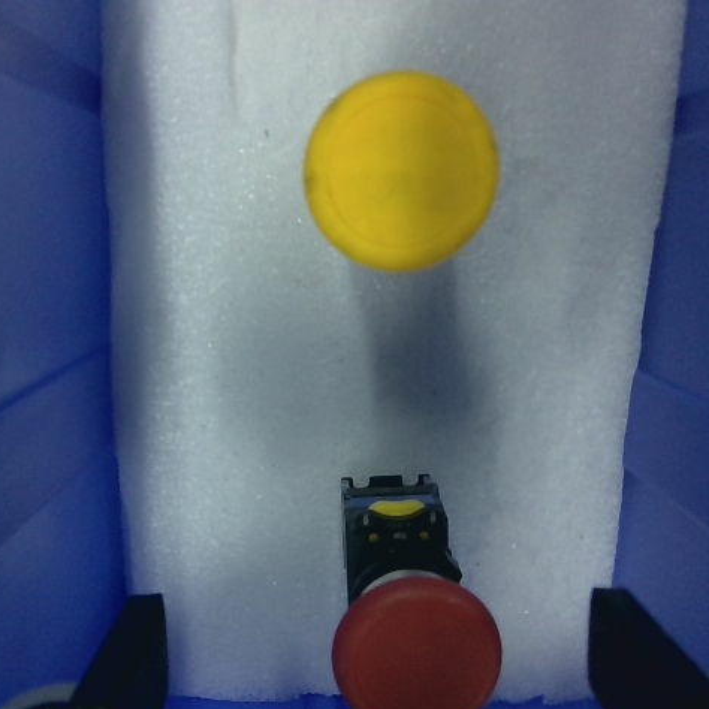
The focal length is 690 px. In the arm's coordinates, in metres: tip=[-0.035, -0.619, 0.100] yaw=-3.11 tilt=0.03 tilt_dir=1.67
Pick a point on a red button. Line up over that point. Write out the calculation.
Red button: pixel (419, 639)
Spot straight below the gripper: (372, 610)
Gap right in the picture ≈ 0.010 m
Gap up in the picture ≈ -0.002 m
Picture right, in the arm's axes = (cos(yaw), sin(yaw)) = (cos(-3.11), sin(-3.11)) = (-1.000, -0.032)
Picture up, in the arm's axes = (-sin(yaw), cos(yaw)) = (0.032, -1.000)
Move = gap right * picture right + gap up * picture up = 0.010 * (-1.000, -0.032) + (-0.002) * (0.032, -1.000) = (-0.010, 0.002) m
Target = tip + move = (-0.035, -0.619) + (-0.010, 0.002) = (-0.045, -0.617) m
Distance to move = sqrt((-0.010)^2 + 0.002^2) = 0.010 m
Lined up before the move (within 0.02 m)? 0.010 < 0.02, so yes
